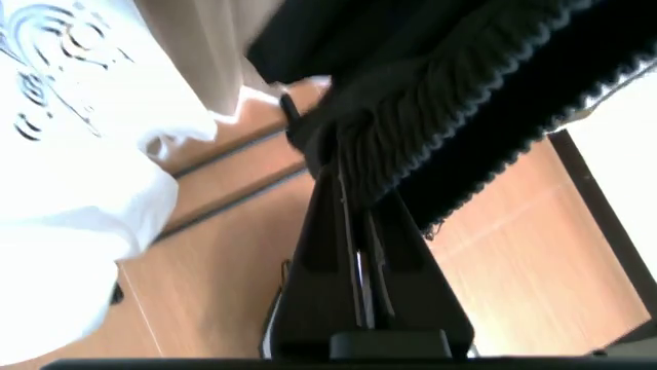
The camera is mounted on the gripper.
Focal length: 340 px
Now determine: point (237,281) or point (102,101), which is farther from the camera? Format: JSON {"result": "point (237,281)"}
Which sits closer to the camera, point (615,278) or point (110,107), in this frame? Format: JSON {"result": "point (110,107)"}
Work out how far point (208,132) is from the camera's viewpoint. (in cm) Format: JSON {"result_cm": 74.0}
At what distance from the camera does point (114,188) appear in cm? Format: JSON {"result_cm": 46.6}
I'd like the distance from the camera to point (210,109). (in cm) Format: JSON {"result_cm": 106.4}
